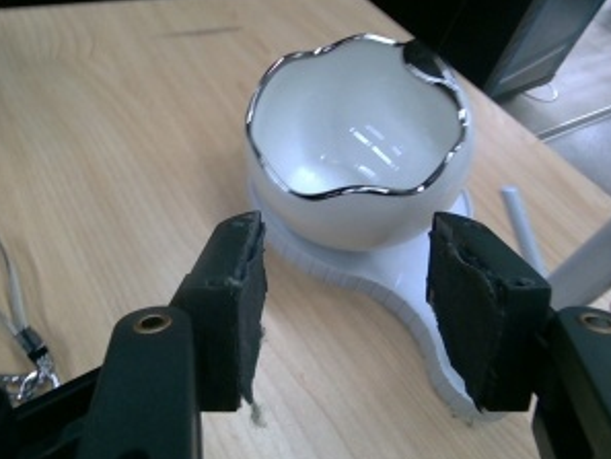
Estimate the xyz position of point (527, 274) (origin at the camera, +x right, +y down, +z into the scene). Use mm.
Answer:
(37, 8, 74)

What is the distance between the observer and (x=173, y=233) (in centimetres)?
28.5

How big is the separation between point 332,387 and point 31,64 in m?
0.346

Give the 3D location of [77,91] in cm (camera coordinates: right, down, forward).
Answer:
(-18.0, -10.9, 35.3)

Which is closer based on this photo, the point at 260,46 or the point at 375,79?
the point at 375,79

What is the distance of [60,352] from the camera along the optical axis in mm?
226

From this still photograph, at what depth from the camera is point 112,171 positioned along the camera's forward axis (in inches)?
12.13

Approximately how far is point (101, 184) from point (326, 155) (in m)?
0.155

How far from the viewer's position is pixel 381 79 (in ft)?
0.953

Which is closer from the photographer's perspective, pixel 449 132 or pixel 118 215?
pixel 449 132

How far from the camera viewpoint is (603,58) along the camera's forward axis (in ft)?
7.260

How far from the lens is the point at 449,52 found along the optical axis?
1.367 m

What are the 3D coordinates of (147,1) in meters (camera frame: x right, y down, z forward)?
(-0.165, -0.238, 0.463)

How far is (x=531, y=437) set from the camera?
24.4 centimetres

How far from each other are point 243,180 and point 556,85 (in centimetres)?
206.1

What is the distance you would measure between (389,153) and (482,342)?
0.238m

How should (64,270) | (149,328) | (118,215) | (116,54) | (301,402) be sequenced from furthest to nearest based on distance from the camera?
(116,54)
(118,215)
(64,270)
(301,402)
(149,328)

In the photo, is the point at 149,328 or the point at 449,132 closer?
the point at 149,328

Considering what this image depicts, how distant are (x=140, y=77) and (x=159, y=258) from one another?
7.51 inches

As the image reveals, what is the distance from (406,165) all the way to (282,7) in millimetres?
318

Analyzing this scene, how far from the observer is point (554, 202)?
38.0 centimetres

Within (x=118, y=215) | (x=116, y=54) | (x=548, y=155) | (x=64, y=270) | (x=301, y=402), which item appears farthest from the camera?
(x=548, y=155)

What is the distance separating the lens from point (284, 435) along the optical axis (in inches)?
8.72
